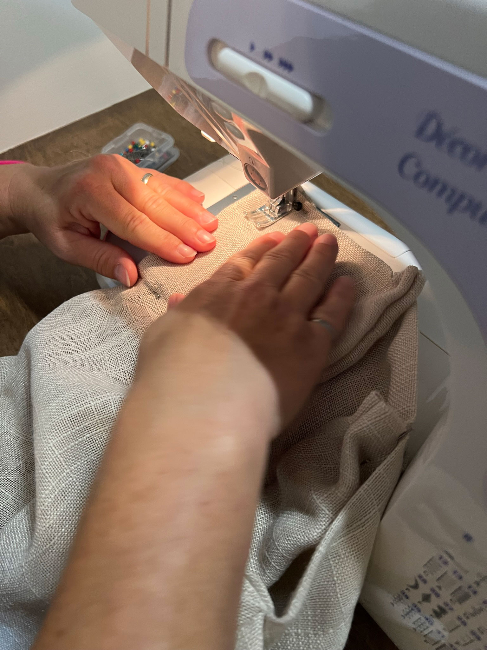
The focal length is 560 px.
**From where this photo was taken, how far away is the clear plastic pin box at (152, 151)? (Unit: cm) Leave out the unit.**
41.9

